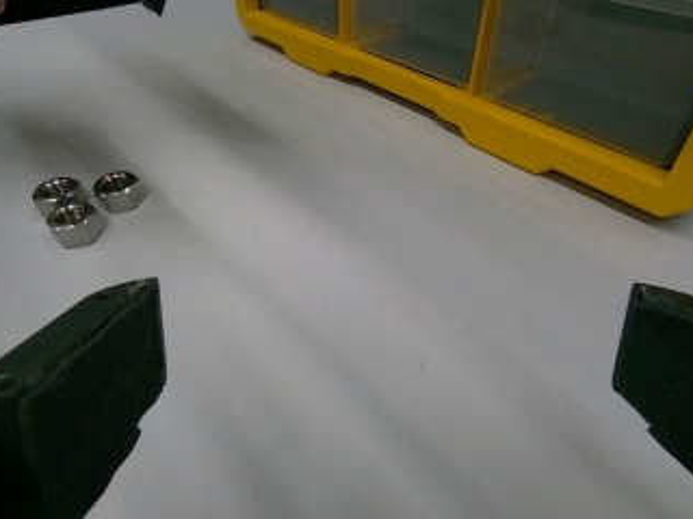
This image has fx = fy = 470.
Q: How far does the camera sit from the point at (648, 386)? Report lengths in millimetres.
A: 77 mm
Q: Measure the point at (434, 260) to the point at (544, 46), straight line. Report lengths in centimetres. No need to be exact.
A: 13 cm
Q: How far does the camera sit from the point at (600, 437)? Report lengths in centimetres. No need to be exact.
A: 15 cm
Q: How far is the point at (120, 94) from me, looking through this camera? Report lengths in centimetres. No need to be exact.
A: 35 cm
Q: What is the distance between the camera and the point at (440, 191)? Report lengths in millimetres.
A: 258 mm
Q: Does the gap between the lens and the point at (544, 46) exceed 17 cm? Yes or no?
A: yes
